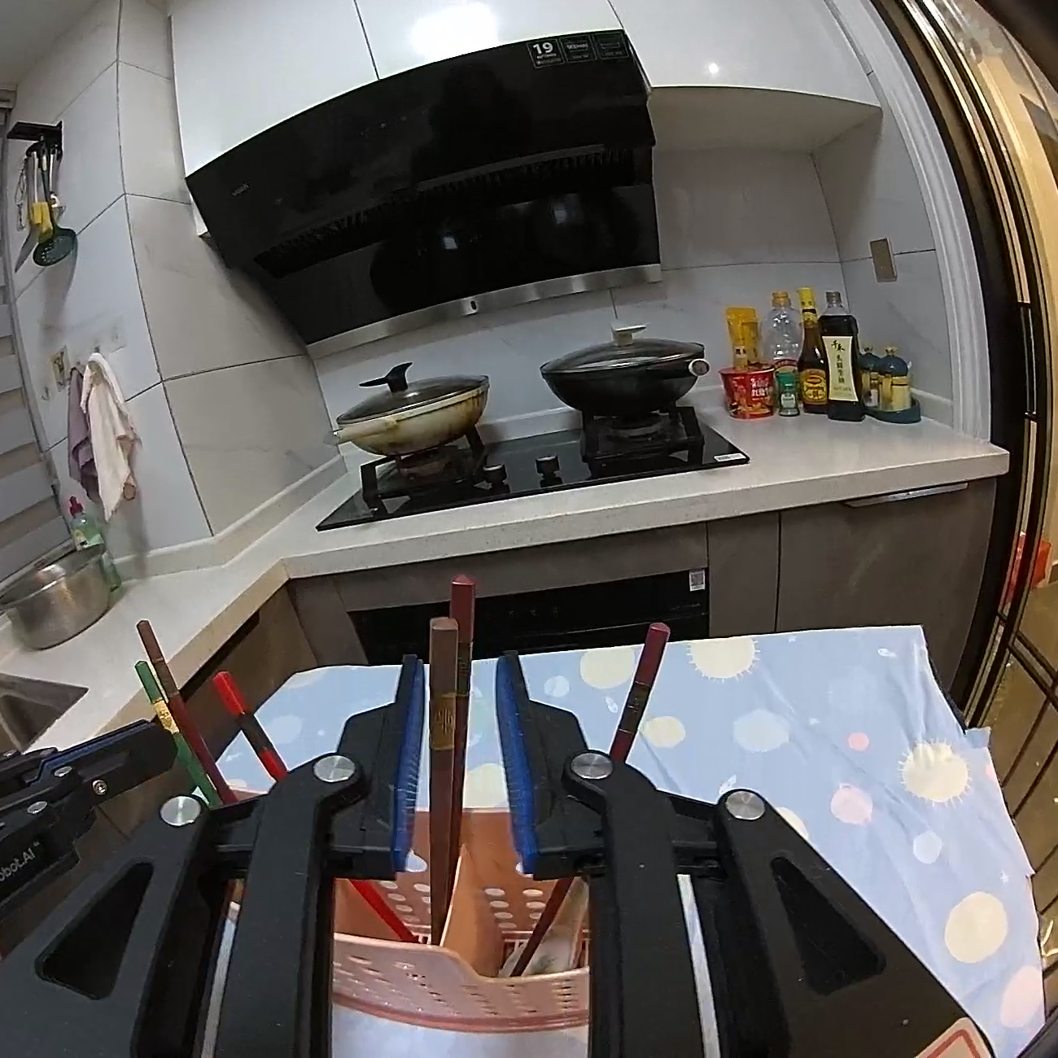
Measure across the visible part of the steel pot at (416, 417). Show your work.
Physical size ≈ 23.4 cm
Edge pixels: (361, 403), (476, 423)
Size in the image = sqrt((476 - 361)^2 + (423 - 403)^2) = 117 px
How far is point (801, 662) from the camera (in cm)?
36.6
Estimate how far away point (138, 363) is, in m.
0.738
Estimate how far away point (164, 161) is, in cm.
68.4
